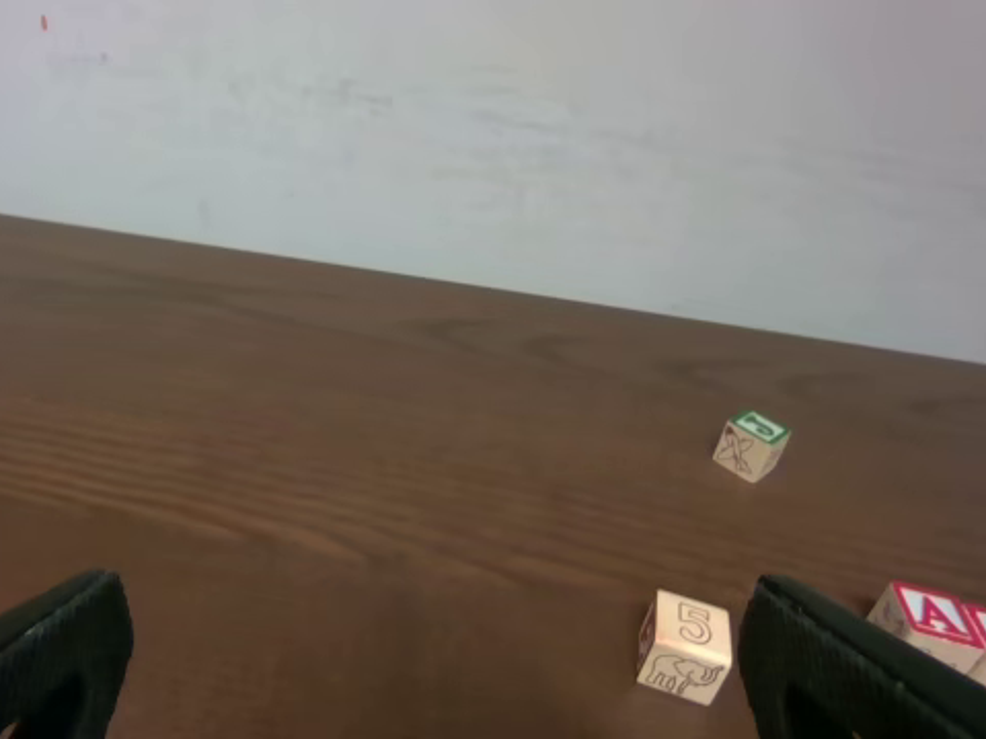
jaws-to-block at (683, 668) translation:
Right 102 mm, down 153 mm, forward 116 mm
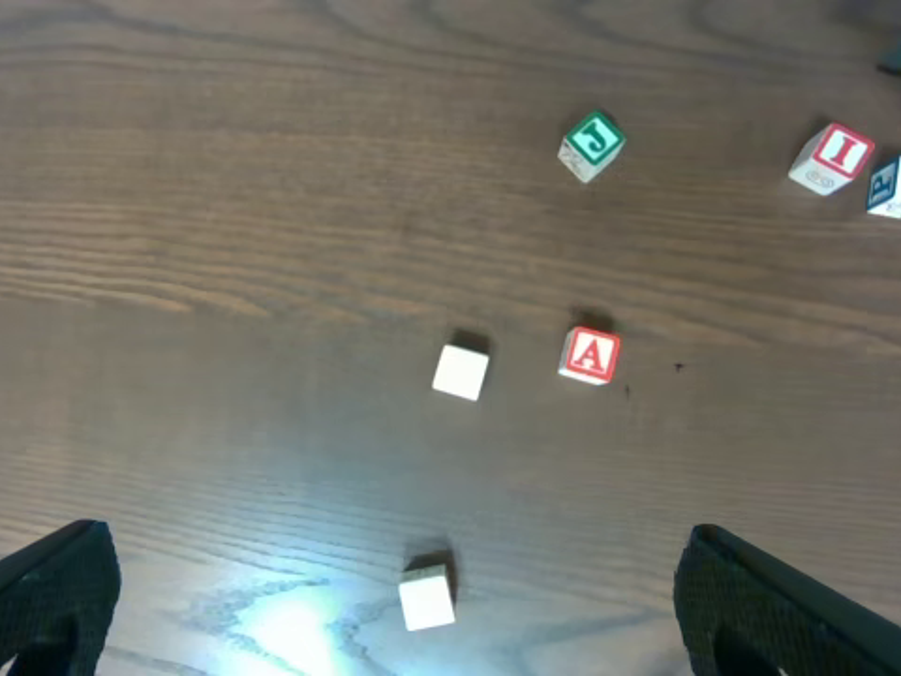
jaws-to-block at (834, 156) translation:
Right 287 mm, up 6 mm, forward 334 mm
